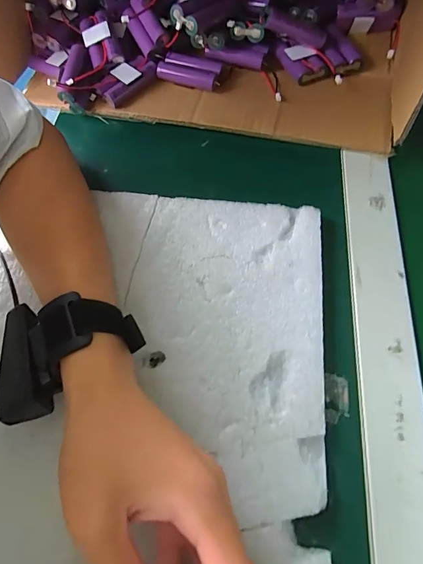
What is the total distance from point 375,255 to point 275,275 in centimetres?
8.5

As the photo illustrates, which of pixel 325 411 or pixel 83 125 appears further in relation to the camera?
pixel 83 125

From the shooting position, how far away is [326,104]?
37.6 cm

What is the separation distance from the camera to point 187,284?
0.992 ft

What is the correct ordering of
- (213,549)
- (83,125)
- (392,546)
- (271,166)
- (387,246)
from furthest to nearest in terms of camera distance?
(83,125), (271,166), (387,246), (392,546), (213,549)

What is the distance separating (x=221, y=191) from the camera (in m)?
0.330

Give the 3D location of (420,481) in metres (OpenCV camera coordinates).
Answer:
(0.125, 0.113, 0.261)

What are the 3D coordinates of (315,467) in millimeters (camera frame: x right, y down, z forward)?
(62, 106, 258)

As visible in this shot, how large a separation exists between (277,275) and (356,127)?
180 mm

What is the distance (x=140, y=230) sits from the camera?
12.51 inches

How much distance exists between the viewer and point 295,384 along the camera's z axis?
27.3 cm

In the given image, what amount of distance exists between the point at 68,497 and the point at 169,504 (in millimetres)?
47

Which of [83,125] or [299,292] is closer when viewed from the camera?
[299,292]

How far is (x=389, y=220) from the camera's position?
0.327 meters

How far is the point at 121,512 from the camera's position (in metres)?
0.185

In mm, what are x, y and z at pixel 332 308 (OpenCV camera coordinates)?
(91, 14, 301)

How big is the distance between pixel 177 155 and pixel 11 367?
231mm

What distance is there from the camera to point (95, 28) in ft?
1.205

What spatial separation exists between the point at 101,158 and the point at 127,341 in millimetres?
201

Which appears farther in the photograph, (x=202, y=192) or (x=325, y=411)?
(x=202, y=192)

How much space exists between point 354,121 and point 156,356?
286 millimetres

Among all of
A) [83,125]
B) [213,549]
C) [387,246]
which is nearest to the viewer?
[213,549]

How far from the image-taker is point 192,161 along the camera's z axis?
1.168 ft
